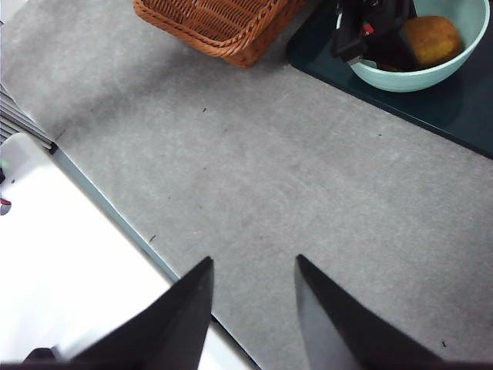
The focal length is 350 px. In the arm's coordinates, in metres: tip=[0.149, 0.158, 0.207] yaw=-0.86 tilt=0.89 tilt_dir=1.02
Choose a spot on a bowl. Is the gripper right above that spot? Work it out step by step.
Bowl: pixel (470, 15)
Going straight down, the gripper lands at: (333, 319)
Offset right in the picture ≈ 0.144 m
Offset up in the picture ≈ 0.230 m
Picture right, in the arm's axes = (cos(yaw), sin(yaw)) = (cos(-0.86), sin(-0.86)) = (0.652, -0.758)
Picture up, in the arm's axes = (-sin(yaw), cos(yaw)) = (0.758, 0.652)
Move = offset right × picture right + offset up × picture up = 0.144 × (0.652, -0.758) + 0.230 × (0.758, 0.652) = (0.268, 0.041) m
New position = tip + move = (0.149, 0.158) + (0.268, 0.041) = (0.417, 0.199) m
Length of the move = √(0.268² + 0.041²) = 0.271 m
Lined up (within 0.02 m)? 0.271 ≥ 0.02, so no
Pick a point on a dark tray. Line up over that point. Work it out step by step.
Dark tray: pixel (454, 108)
Going straight down, the gripper lands at: (333, 319)
Offset right in the picture ≈ 0.124 m
Offset up in the picture ≈ 0.173 m
Picture right, in the arm's axes = (cos(yaw), sin(yaw)) = (cos(-0.86), sin(-0.86)) = (0.652, -0.758)
Picture up, in the arm's axes = (-sin(yaw), cos(yaw)) = (0.758, 0.652)
Move = offset right × picture right + offset up × picture up = 0.124 × (0.652, -0.758) + 0.173 × (0.758, 0.652) = (0.212, 0.019) m
New position = tip + move = (0.149, 0.158) + (0.212, 0.019) = (0.361, 0.177) m
Length of the move = √(0.212² + 0.019²) = 0.213 m
Lined up already (within 0.02 m)? 0.213 ≥ 0.02, so no
